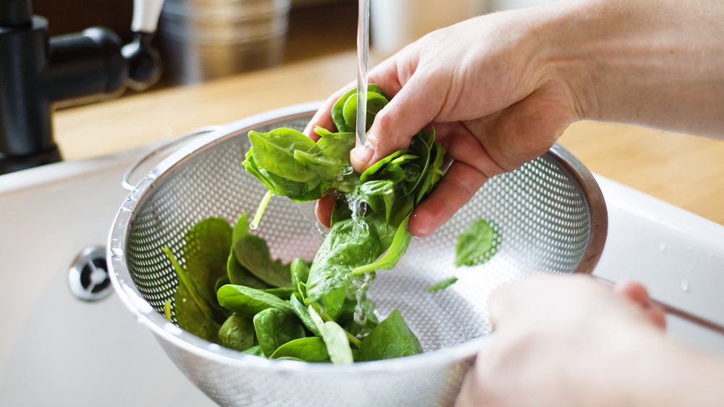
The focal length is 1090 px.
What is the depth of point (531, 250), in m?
0.627
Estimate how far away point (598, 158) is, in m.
0.726
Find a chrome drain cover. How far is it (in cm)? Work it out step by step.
Location: (90, 275)
Edges: (88, 300), (92, 245)
Size in pixels = sqrt((92 - 88)**2 + (300 - 245)**2) = 55 px
Physical size ~ 3.3 cm
Depth = focal length * physical size / size in pixels = 1090 * 3.3 / 55 = 65.4 cm
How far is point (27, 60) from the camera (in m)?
0.634
